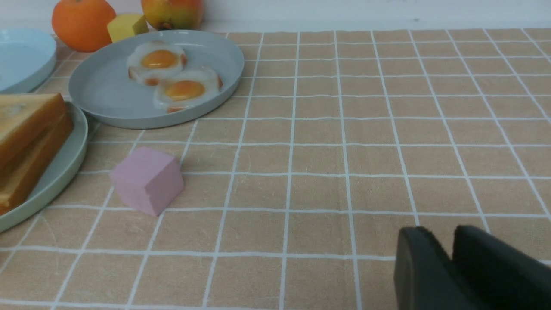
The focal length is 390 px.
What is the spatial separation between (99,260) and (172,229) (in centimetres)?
5.2

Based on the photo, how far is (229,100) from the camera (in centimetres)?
41.2

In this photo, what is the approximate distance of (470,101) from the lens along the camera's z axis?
39.0cm

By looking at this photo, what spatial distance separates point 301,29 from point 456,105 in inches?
9.51

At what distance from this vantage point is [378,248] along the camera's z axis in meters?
0.268

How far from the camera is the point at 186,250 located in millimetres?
273

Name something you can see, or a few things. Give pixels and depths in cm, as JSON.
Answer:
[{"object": "plate", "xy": [64, 172], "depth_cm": 30.8}]

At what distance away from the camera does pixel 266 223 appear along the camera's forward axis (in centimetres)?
28.8

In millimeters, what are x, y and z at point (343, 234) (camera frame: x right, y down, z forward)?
(42, 52, 277)

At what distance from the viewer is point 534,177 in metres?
0.311

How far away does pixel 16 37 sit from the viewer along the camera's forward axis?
515 mm

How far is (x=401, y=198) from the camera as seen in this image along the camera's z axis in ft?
0.986

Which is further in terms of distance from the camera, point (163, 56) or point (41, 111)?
point (163, 56)

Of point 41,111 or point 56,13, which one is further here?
point 56,13

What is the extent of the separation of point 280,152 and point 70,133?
20.1 centimetres

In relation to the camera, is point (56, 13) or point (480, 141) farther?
point (56, 13)

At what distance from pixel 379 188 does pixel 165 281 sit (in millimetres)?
171

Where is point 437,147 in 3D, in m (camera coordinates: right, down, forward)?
(0.134, -0.012, 0.342)
